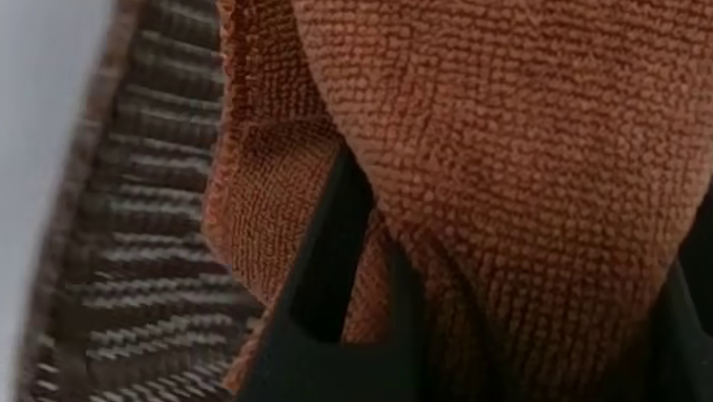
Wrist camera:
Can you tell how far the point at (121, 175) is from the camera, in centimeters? approx. 34.1 centimeters
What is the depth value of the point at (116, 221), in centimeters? approx. 34.7 centimeters
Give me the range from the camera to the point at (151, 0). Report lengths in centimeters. approx. 31.3 centimeters
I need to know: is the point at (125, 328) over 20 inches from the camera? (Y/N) N
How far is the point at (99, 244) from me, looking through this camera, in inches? approx. 13.7 inches
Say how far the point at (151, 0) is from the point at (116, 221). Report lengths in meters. approx. 0.090 meters
